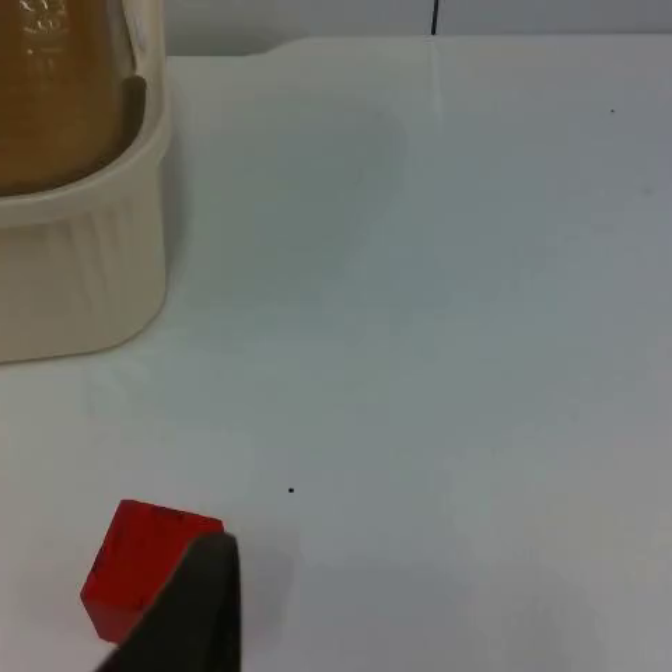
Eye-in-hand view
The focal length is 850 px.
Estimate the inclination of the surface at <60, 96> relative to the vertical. 36 degrees
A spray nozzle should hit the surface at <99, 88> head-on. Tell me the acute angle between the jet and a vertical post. 65 degrees
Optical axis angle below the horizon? 48 degrees
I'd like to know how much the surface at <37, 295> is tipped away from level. 82 degrees
